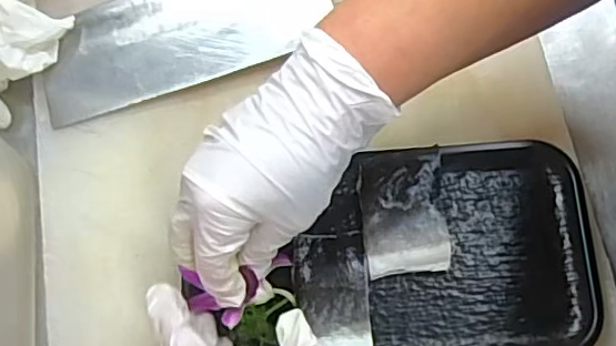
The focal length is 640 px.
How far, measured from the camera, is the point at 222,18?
44.5 cm

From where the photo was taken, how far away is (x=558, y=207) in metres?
0.379

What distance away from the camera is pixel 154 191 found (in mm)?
426

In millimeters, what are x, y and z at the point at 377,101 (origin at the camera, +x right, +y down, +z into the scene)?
(33, -34, 303)

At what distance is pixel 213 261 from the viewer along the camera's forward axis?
12.54 inches

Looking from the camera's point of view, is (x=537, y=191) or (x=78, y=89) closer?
(x=537, y=191)

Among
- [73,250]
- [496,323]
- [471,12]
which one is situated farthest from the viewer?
[73,250]

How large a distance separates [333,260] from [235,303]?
0.203 feet

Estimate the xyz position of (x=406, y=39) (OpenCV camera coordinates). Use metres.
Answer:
(0.046, -0.062, 0.297)

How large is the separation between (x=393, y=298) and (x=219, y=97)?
0.178 meters

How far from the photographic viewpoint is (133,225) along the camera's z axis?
0.420 meters

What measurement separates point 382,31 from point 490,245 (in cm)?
15.3

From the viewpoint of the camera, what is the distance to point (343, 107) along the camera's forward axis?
11.90 inches

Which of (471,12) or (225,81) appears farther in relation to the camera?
(225,81)

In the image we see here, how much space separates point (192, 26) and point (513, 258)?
0.856 feet

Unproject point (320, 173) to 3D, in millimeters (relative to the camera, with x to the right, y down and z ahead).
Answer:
(6, 0, 310)

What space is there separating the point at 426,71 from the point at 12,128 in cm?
30.7

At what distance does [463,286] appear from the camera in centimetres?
37.1

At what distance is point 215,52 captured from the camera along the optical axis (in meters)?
0.442

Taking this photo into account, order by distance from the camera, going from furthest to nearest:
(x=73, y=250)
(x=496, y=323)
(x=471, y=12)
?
(x=73, y=250) > (x=496, y=323) > (x=471, y=12)

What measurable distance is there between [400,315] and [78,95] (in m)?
0.260

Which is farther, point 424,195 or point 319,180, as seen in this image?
point 424,195

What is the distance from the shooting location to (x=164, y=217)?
1.383ft
